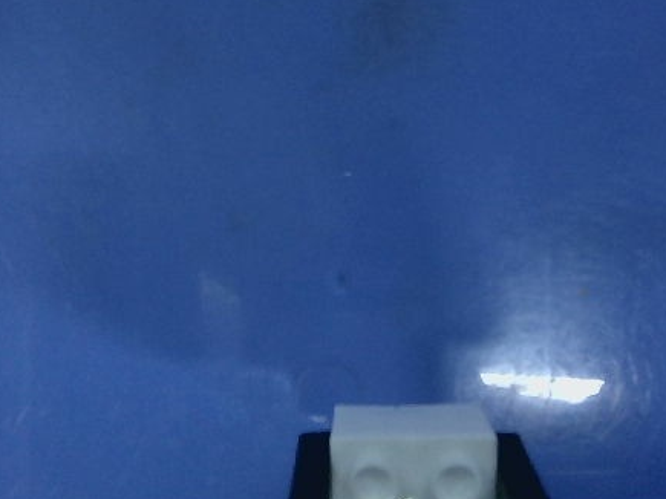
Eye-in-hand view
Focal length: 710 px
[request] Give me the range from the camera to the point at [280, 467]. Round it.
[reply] 19 centimeters
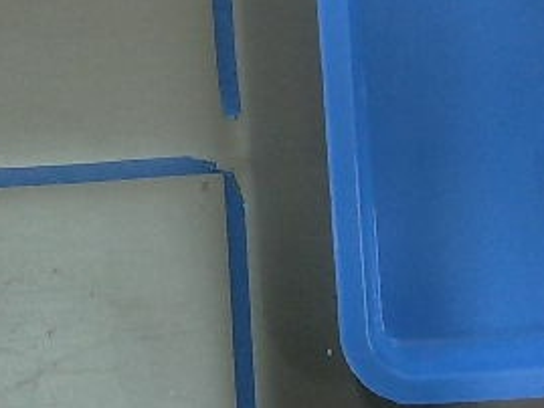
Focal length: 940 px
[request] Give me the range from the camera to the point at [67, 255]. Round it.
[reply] 49 centimeters
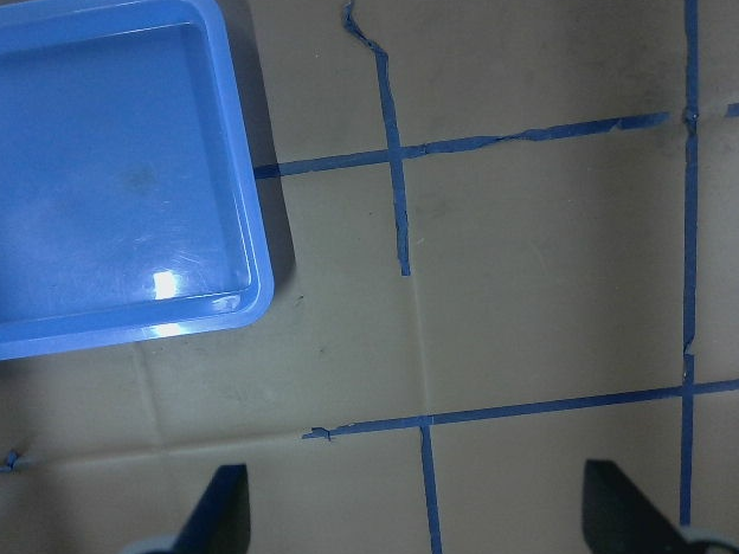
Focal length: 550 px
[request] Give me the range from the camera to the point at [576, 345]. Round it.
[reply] 49 centimeters
